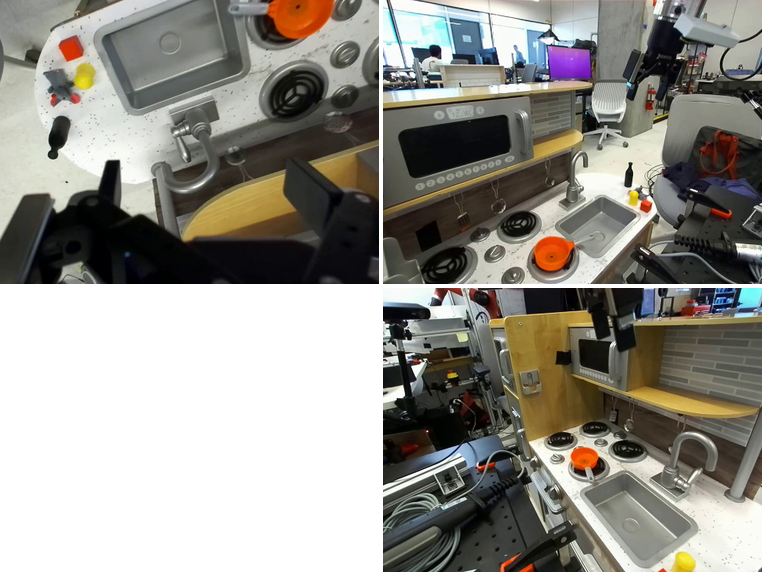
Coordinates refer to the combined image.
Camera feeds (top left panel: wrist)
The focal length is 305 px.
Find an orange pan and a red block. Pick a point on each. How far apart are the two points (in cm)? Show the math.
Orange pan: pixel (306, 11), depth ≈ 48.3 cm
Red block: pixel (71, 48), depth ≈ 49.1 cm
Offset in the image plane ≈ 37.9 cm
Depth offset = 49.1 − 48.3 = 0.8 cm
Straight-line distance = √(offset in the image plane² + depth offset²) = √(37.9² + 0.8²) = 37.9 cm
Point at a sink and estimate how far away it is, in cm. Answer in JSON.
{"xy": [174, 48], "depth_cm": 60.2}
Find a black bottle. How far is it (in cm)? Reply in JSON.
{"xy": [59, 135], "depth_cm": 54.0}
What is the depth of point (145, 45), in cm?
59.3
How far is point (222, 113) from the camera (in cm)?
61.2
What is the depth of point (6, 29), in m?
1.023
